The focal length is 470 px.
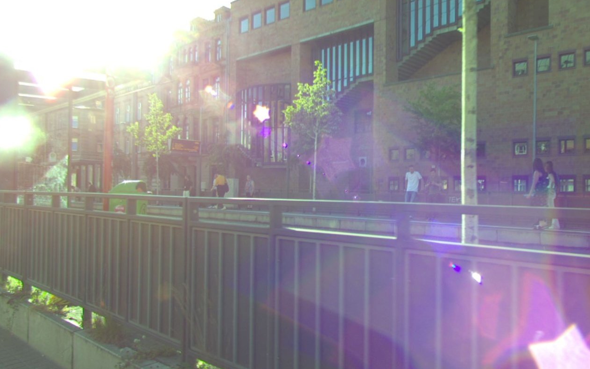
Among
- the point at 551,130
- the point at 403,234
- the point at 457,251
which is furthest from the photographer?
the point at 551,130

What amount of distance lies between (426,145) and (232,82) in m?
23.9

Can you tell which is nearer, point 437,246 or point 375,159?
point 437,246

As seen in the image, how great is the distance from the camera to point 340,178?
35.6m

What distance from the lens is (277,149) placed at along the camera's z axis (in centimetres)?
4122

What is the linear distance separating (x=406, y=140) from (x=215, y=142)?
22263mm

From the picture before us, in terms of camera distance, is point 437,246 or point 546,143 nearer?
point 437,246

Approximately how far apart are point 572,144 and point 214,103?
101 ft

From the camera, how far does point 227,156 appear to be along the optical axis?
38.8m

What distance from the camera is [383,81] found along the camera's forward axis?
31.7 m

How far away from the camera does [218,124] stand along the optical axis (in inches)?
1823

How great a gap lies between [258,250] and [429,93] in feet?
62.8

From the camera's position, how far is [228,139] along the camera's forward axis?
145 feet

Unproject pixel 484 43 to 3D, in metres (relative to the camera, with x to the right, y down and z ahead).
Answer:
(1.13, -0.82, 2.68)

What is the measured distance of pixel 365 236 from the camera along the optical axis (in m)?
12.9

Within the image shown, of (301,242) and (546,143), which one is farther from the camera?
(546,143)

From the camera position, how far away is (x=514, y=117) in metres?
25.2

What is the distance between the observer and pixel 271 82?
137 ft

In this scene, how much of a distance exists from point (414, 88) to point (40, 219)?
92.2 feet

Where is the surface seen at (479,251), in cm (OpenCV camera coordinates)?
(391, 138, 964)

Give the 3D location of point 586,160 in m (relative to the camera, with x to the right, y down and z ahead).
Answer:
(14.82, -1.19, 22.60)

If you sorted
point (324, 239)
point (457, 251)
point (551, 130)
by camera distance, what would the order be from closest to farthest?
1. point (457, 251)
2. point (324, 239)
3. point (551, 130)

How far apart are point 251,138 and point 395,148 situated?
44.7 ft
